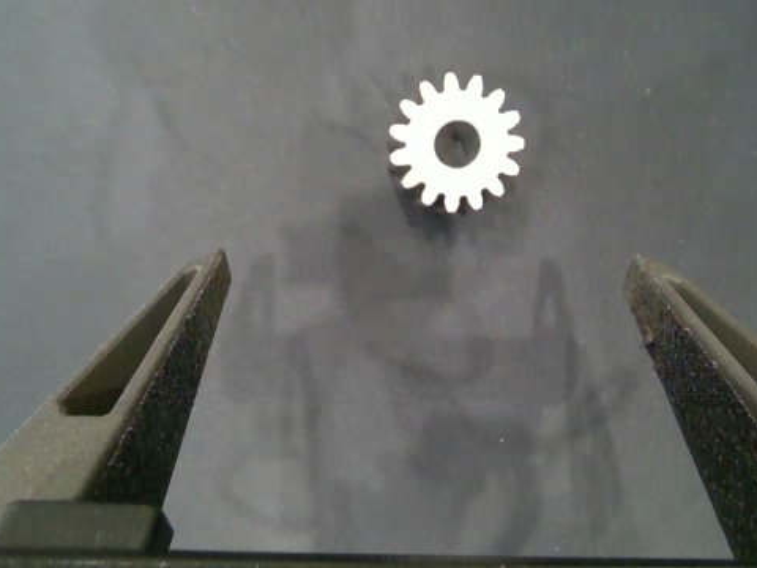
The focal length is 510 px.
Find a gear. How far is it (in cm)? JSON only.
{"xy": [459, 117], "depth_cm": 15.9}
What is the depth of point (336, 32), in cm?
17.6
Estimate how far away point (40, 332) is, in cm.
18.6
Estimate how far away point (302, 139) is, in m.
0.181
